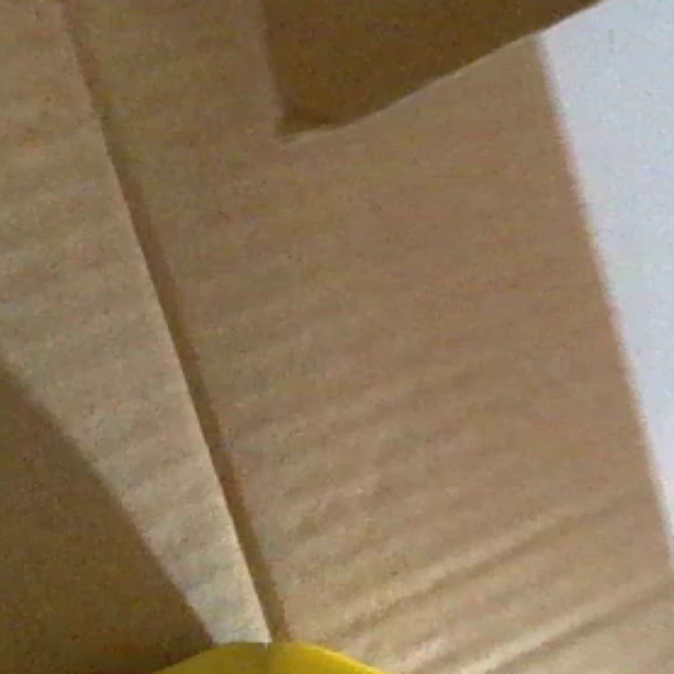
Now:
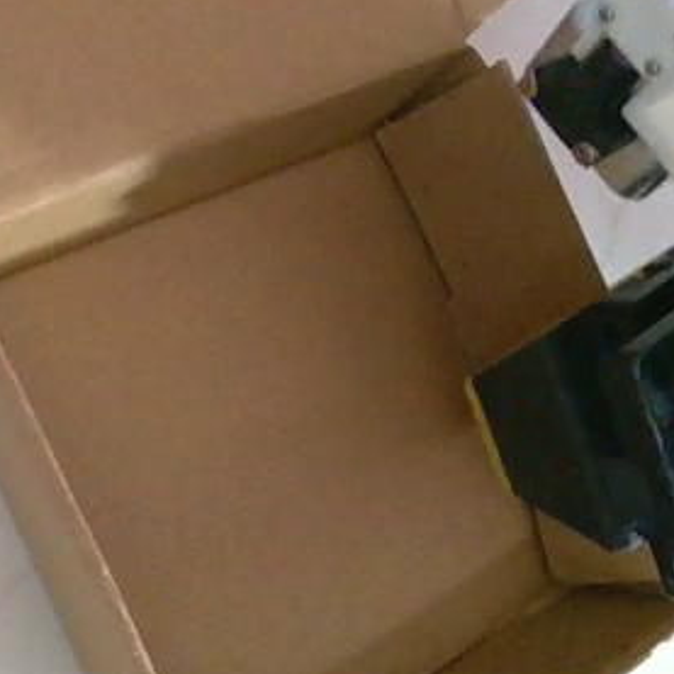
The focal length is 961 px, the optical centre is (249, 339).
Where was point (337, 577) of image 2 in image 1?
out of view
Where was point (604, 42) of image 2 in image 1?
moved
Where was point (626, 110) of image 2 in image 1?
out of view
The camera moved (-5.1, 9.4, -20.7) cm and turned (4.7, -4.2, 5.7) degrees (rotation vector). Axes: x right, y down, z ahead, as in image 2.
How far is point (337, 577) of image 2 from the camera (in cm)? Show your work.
In image 1: out of view, so can't triangulate
Estimated depth ~ 26.3 cm
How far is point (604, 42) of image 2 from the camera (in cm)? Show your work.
In image 1: it moved, so can't triangulate
Estimated depth ~ 19.5 cm
